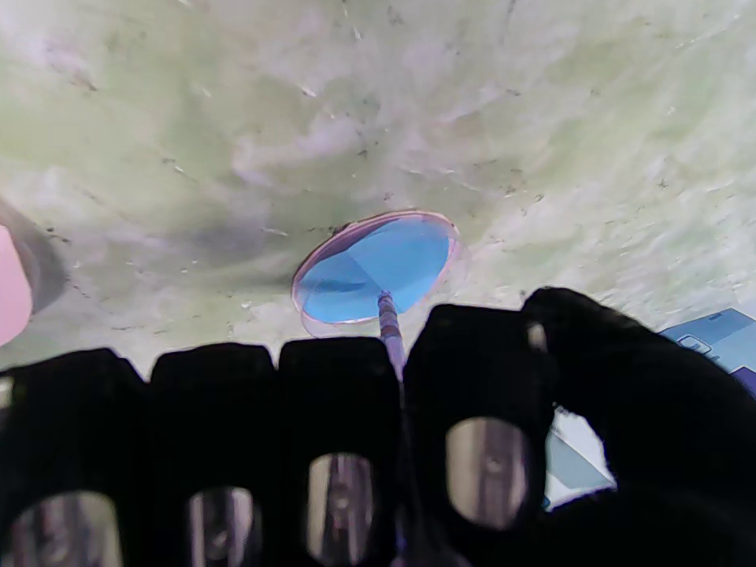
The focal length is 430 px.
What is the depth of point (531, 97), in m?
0.154
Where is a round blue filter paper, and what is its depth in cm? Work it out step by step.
Position in the image: (387, 254)
Edges: (295, 281), (453, 253)
Size in the image = sqrt((453 - 295)^2 + (281 - 253)^2) = 160 px
Real size: about 8.3 cm
Distance from the camera = focal length * real size / size in the image = 430 * 8.3 / 160 = 22.3 cm
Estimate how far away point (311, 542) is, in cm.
6.9
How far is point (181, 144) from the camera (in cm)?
12.8
